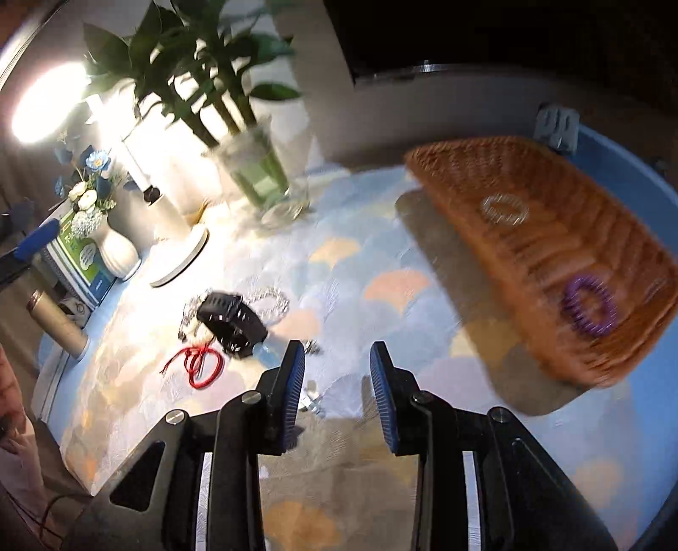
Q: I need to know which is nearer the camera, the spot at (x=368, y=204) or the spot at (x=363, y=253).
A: The spot at (x=363, y=253).
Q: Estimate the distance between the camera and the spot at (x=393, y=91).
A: Approximately 0.333 metres.
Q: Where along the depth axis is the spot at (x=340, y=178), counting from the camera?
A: Approximately 0.403 metres.
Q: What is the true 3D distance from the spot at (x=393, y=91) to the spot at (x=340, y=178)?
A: Approximately 0.177 metres.
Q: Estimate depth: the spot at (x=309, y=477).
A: Approximately 0.139 metres.
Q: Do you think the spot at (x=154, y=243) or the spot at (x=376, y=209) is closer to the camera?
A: The spot at (x=376, y=209).
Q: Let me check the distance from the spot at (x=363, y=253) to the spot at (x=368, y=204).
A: Approximately 0.098 metres.
